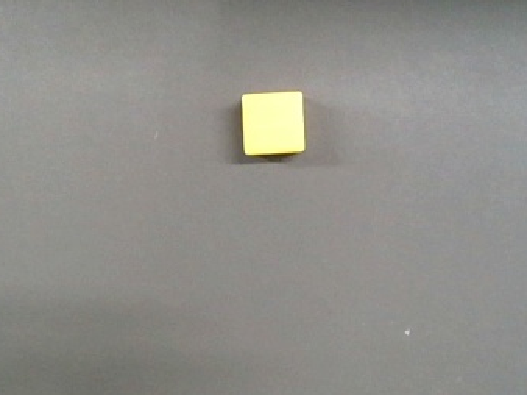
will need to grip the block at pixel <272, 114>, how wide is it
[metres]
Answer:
about 0.049 m
